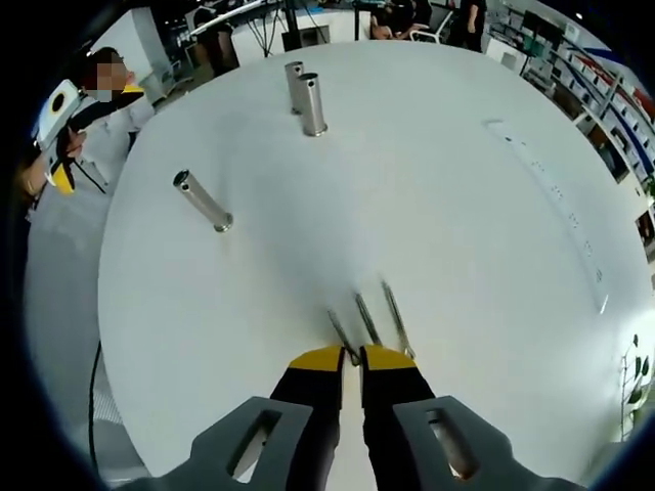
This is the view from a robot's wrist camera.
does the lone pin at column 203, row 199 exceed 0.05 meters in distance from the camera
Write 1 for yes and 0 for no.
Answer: 1
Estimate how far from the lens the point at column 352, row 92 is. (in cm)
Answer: It's roughly 23.6 centimeters from the lens.
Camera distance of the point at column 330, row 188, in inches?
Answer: I'd estimate 6.7 inches.
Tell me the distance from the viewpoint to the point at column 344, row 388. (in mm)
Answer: 116 millimeters or so.
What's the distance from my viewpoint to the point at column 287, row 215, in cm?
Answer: Roughly 16.4 centimeters.
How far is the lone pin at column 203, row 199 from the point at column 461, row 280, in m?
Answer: Close to 0.189 meters.
